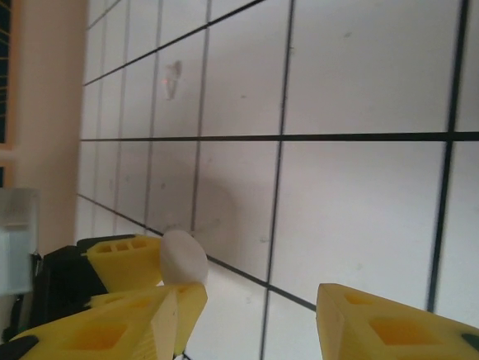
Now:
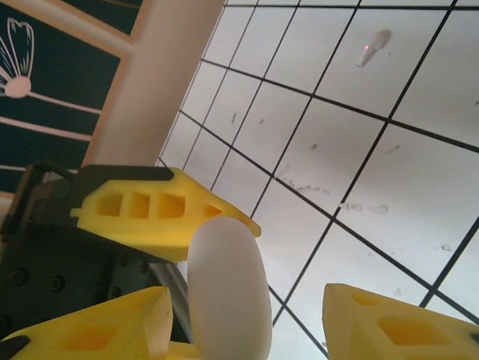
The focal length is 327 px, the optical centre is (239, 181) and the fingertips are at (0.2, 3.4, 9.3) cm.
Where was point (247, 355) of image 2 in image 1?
out of view
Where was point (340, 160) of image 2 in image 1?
[181, 191]
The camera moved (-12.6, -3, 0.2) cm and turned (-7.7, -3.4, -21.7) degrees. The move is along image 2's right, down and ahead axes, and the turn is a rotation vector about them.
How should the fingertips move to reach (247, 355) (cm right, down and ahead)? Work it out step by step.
Match in image 1: out of view, so can't triangulate
Estimated depth ≈ 8.7 cm
Right of the camera = (x − centre x) × depth ÷ focal length = (247 − 239) × 8.7 ÷ 327 = 0.2 cm
Down from the camera = (y − centre y) × depth ÷ focal length = (355 − 181) × 8.7 ÷ 327 = 4.6 cm
Offset = (right, down, depth) − fingertips = (0.2, 4.6, 8.7) − (0.2, 3.4, 9.3) = (0.0, 1.2, -0.6) cm
Is that point where the fingertips would close? yes
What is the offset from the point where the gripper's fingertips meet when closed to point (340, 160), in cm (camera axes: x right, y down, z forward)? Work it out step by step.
Match in image 1: (181, 191)
Lens distortion: small
Corrected for the turn = (181, 191) rotated by (7.7, 3.4, 21.7) degrees = (209, 129)
Shift in x = 209 − 340 = -131 px
Pixels from centre = 209 − 239 = -30 px
Depth = (focal length × move right − pixels from centre × move ahead) ÷ shift = (327 × (-12.6) − (-30) × 0.2) ÷ (-131) = (-4120.2 − (-6)) ÷ (-131) = -4114.2 ÷ (-131) = 31.4 cm
Right of the camera = (x − centre x) × depth ÷ focal length = (340 − 239) × 31.4 ÷ 327 = 9.7 cm
Down from the camera = (y − centre y) × depth ÷ focal length = (160 − 181) × 31.4 ÷ 327 = -2.0 cm
Offset = (right, down, depth) − fingertips = (9.7, -2.0, 31.4) − (0.2, 3.4, 9.3) = (9.5, -5.4, 22.1) cm
Is that point where the fingertips would close? no
